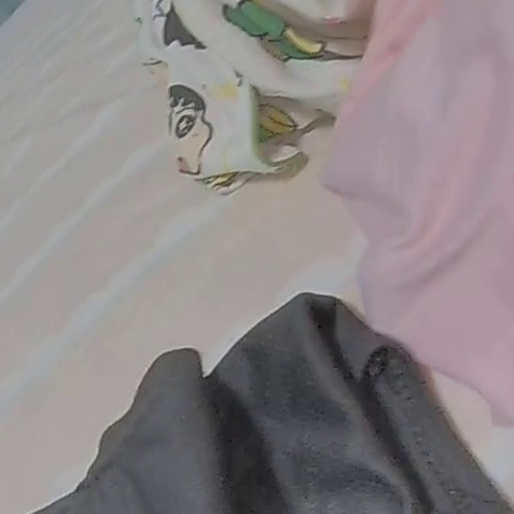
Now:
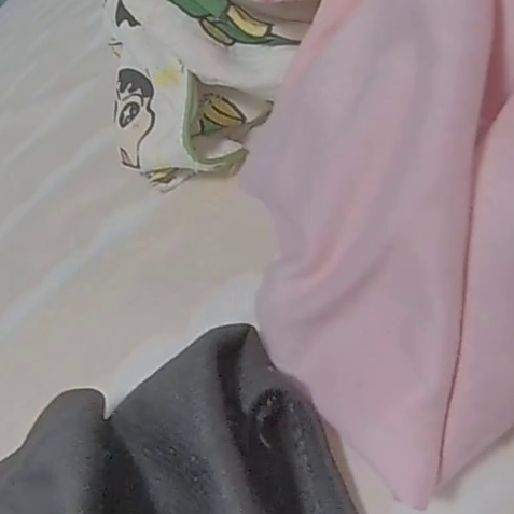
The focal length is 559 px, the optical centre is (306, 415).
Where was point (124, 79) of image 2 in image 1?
[175, 95]
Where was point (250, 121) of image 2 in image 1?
[303, 127]
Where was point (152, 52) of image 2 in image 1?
[208, 69]
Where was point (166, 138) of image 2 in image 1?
[230, 145]
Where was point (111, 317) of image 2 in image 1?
[192, 307]
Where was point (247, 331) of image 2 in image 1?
[335, 302]
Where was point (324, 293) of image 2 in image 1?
[429, 258]
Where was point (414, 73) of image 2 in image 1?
[494, 82]
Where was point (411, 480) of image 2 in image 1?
out of view
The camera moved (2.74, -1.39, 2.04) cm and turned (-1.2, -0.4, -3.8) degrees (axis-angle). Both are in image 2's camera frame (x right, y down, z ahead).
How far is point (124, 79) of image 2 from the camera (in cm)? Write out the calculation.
Match in image 1: (175, 95)
Lens distortion: too large to triangulate
Depth by eye ≈ 19.9 cm
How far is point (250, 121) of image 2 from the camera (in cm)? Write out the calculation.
Match in image 1: (303, 127)
Lens distortion: too large to triangulate
Depth by eye ≈ 18.0 cm
